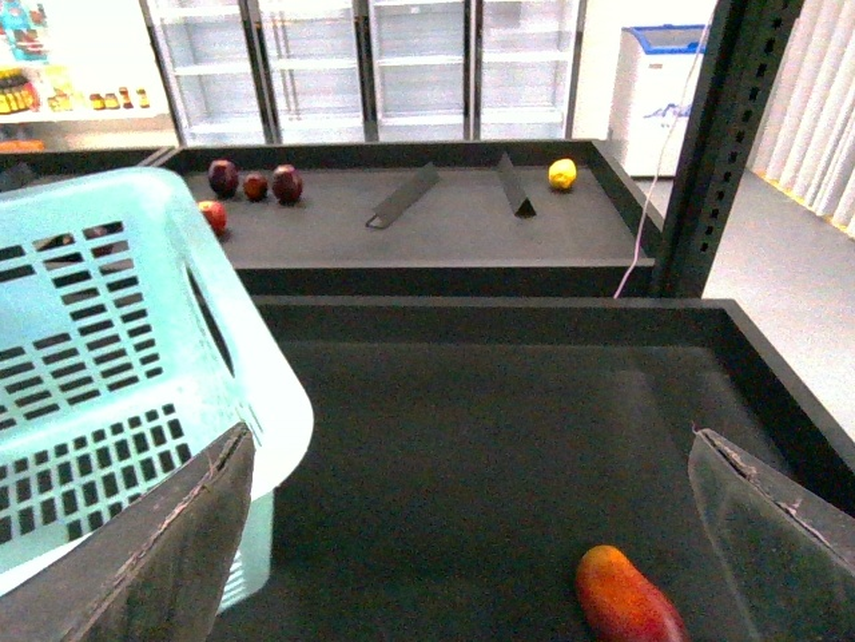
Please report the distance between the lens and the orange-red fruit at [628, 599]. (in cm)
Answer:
Depth: 43.2cm.
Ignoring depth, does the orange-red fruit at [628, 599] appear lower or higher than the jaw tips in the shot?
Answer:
In the shot, the orange-red fruit at [628, 599] appears lower than the jaw tips.
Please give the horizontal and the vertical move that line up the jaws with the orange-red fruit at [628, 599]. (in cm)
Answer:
Go 15.6cm right and 34.0cm down.
